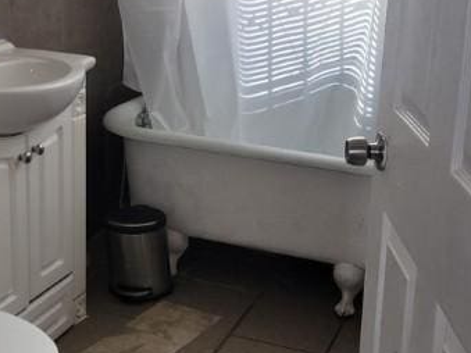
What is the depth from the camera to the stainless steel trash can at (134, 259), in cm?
269.5
